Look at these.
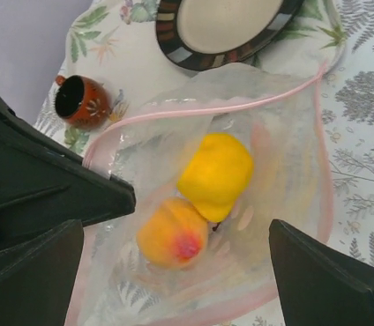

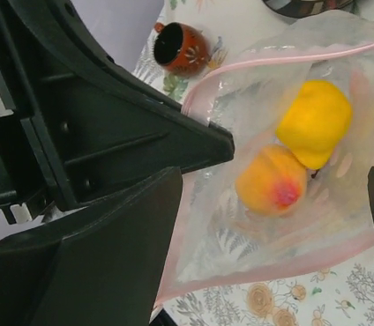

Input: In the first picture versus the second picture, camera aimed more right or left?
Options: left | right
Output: right
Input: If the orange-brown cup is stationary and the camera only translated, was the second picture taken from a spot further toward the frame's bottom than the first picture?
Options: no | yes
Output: yes
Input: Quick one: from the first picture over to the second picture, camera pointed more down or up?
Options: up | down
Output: down
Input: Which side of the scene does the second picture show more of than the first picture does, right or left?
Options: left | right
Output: left
